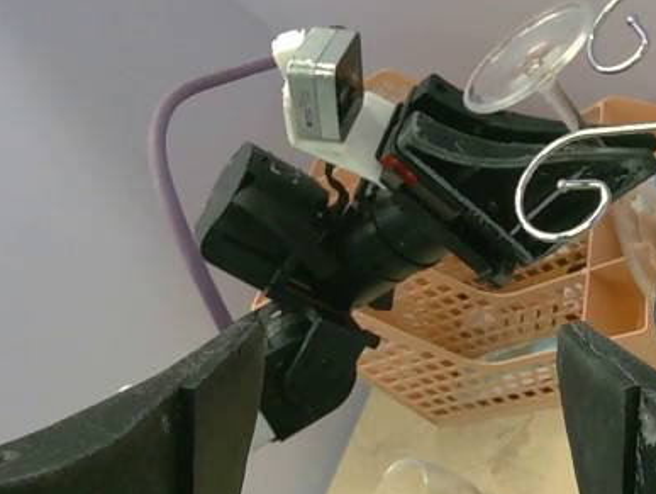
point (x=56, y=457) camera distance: 3 in
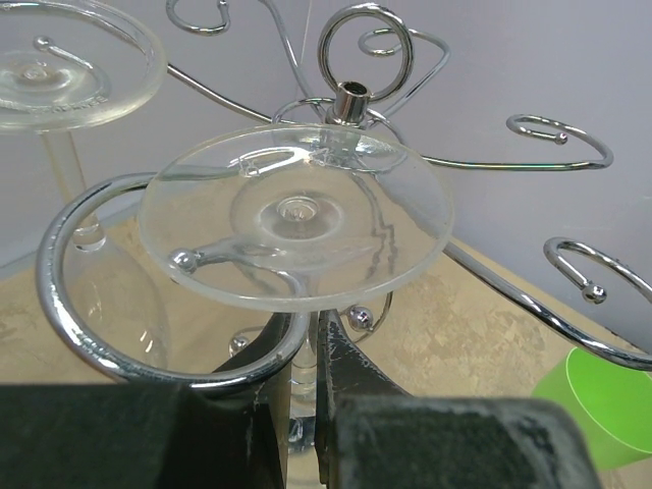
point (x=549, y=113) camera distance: 20 in
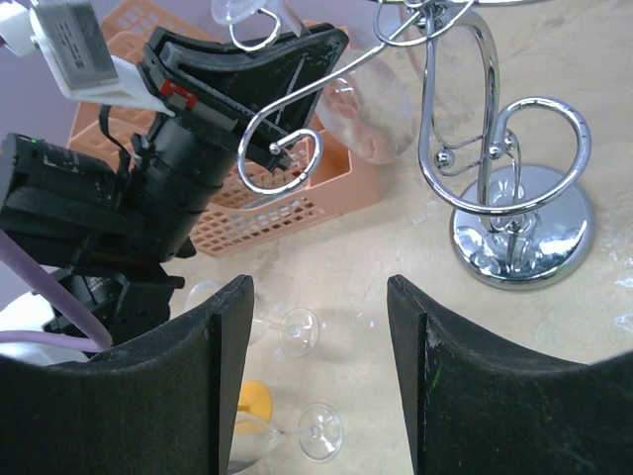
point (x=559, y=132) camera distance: 18 in
